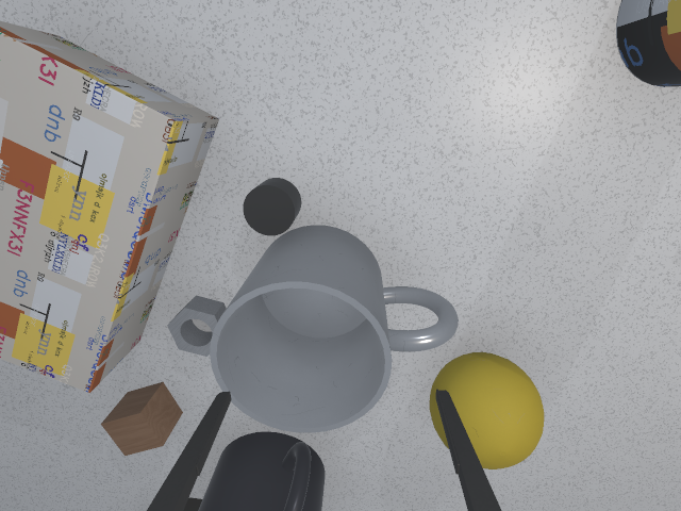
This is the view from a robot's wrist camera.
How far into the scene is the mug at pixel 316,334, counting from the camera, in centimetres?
About 25.0 centimetres.
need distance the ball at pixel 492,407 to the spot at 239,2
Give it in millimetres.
They're about 247 millimetres apart.
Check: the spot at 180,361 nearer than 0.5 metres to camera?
Yes
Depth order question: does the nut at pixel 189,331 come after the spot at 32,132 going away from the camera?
Yes
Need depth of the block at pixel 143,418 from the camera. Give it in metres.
It's about 0.250 metres away.
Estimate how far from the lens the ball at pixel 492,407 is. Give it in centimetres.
I'd say 19.9 centimetres.
